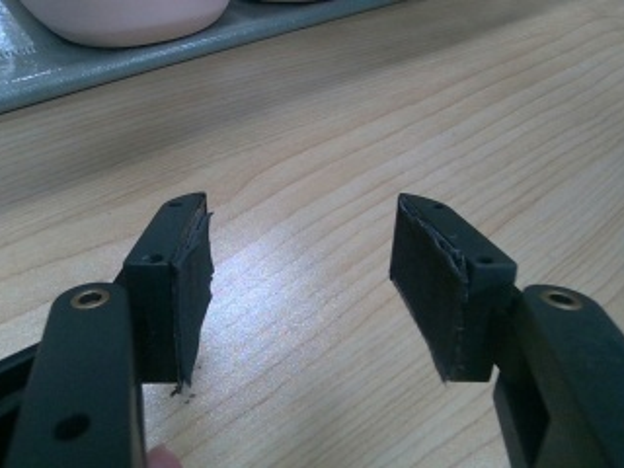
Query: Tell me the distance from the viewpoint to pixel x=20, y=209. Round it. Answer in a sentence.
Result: From the viewpoint of this photo, pixel x=20, y=209 is 13 centimeters away.
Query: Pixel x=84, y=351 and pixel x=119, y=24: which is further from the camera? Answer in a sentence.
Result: Measured from the camera, the farther of pixel x=84, y=351 and pixel x=119, y=24 is pixel x=119, y=24.
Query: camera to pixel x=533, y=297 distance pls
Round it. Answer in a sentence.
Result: From the viewpoint of this photo, pixel x=533, y=297 is 8 centimeters away.
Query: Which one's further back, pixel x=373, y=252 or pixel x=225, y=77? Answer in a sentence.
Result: Checking pixel x=373, y=252 against pixel x=225, y=77, the farther from the camera turns out to be pixel x=225, y=77.
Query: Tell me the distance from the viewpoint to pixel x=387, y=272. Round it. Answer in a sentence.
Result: Looking through the camera, pixel x=387, y=272 is about 16 centimeters away.
